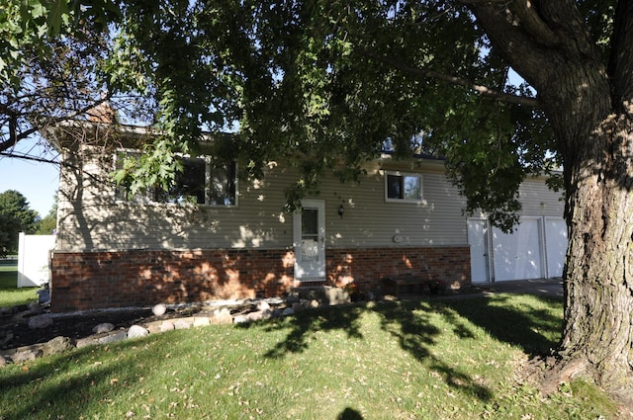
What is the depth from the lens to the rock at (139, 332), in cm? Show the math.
Edge pixels: (126, 334), (148, 331)
Real size across the line of sight ~ 33.8 cm
Size in pixels = sqrt((148 - 126)**2 + (334 - 331)**2) = 22 px
Focal length ~ 380 px
Distance from the camera = focal length * real size / size in pixels = 380 * 33.8 / 22 = 583.8 cm
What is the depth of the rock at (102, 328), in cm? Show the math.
Edge pixels: (92, 330), (114, 326)
Real size across the line of sight ~ 37.6 cm
Size in pixels = sqrt((114 - 92)**2 + (330 - 326)**2) = 22 px
Distance from the camera = focal length * real size / size in pixels = 380 * 37.6 / 22 = 649.5 cm
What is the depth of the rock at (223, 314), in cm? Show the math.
Edge pixels: (210, 318), (232, 318)
Real size across the line of sight ~ 37.8 cm
Size in pixels = 232 - 210 = 22 px
Distance from the camera = focal length * real size / size in pixels = 380 * 37.8 / 22 = 652.9 cm
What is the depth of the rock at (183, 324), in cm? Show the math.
Edge pixels: (173, 324), (193, 322)
Real size across the line of sight ~ 32.7 cm
Size in pixels = sqrt((193 - 173)**2 + (324 - 322)**2) = 20 px
Distance from the camera = focal length * real size / size in pixels = 380 * 32.7 / 20 = 621.3 cm
